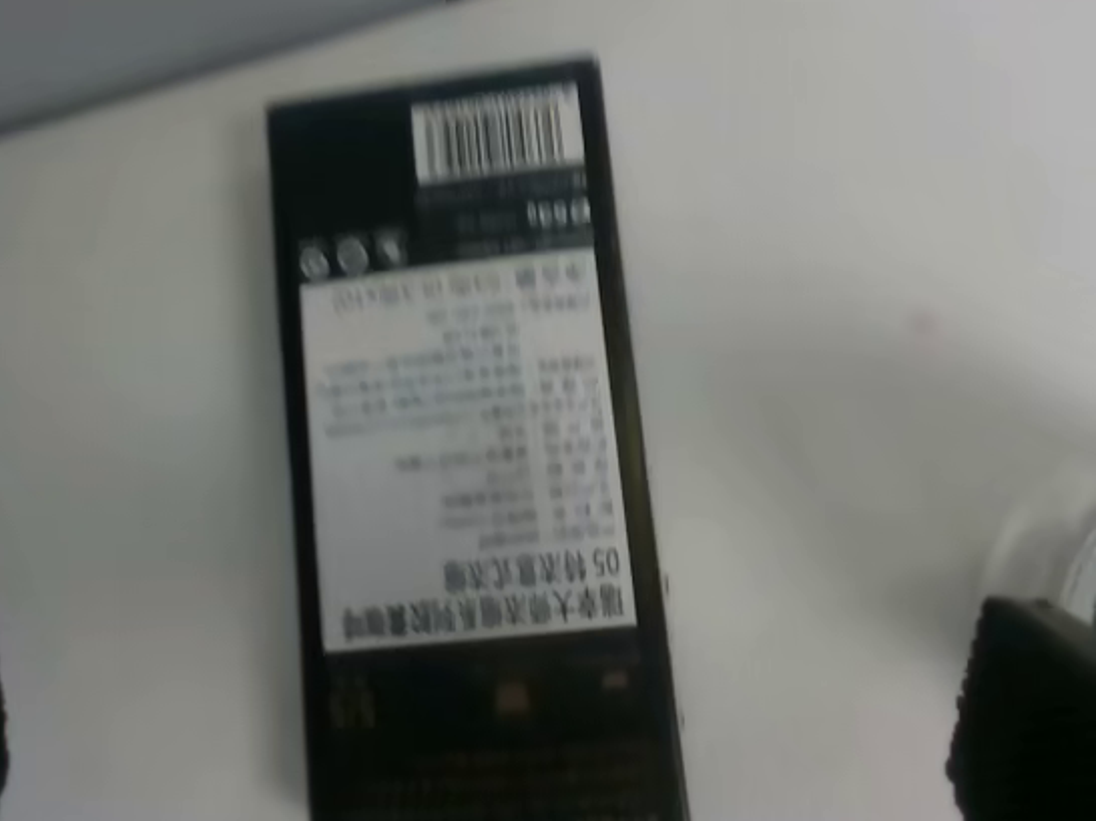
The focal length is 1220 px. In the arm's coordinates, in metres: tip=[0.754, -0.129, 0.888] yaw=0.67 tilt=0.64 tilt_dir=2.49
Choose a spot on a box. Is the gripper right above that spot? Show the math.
Box: pixel (464, 484)
Where the gripper would land: (553, 677)
Gap right in the image ≈ -0.016 m
Gap up in the image ≈ 0.033 m
Image right, in the arm's axes = (cos(yaw), sin(yaw)) = (cos(0.67), sin(0.67)) = (0.784, 0.621)
Image up, in the arm's axes = (-sin(yaw), cos(yaw)) = (-0.621, 0.784)
Move = gap right × image right + gap up × image up = -0.016 × (0.784, 0.621) + 0.033 × (-0.621, 0.784) = (-0.033, 0.016) m
New position = tip + move = (0.754, -0.129) + (-0.033, 0.016) = (0.721, -0.113) m
Distance to move = √((-0.033)² + 0.016²) = 0.037 m
Lined up (within 0.02 m)? 0.037 ≥ 0.02, so no
